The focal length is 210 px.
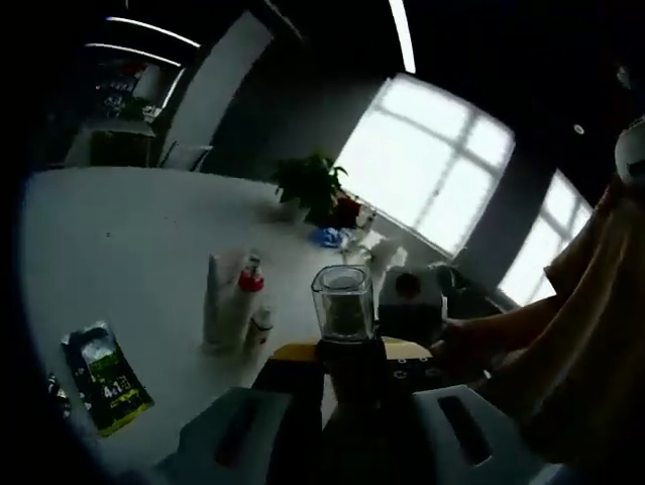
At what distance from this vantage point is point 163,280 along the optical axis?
13.38 inches

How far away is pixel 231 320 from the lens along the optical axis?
0.273m

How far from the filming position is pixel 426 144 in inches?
78.26

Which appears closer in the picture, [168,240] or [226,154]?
[168,240]

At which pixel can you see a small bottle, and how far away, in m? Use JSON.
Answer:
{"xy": [261, 325], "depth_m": 0.283}

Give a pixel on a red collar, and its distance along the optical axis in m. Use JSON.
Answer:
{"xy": [249, 288], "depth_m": 0.286}

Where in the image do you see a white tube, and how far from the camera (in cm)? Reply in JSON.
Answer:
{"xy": [216, 296], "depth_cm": 23.2}

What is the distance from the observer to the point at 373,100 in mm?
2110

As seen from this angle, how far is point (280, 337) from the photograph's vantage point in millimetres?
382

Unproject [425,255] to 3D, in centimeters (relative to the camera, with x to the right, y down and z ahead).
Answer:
(112.3, 13.5, 214.5)

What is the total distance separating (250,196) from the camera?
1.099m

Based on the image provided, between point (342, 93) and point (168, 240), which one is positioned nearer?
point (168, 240)

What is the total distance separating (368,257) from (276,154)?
2202 millimetres

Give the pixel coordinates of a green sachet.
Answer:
(105, 376)

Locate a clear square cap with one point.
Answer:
(342, 300)

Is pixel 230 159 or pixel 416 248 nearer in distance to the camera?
pixel 416 248

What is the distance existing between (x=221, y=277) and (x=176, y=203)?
596mm

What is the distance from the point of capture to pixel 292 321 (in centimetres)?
43.9

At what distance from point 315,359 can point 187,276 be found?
16.47 inches

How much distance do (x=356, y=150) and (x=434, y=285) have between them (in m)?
2.427

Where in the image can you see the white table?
[120,232]

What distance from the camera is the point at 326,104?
2.320 m

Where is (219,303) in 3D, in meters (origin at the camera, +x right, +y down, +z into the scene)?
(-0.132, 0.076, 0.241)
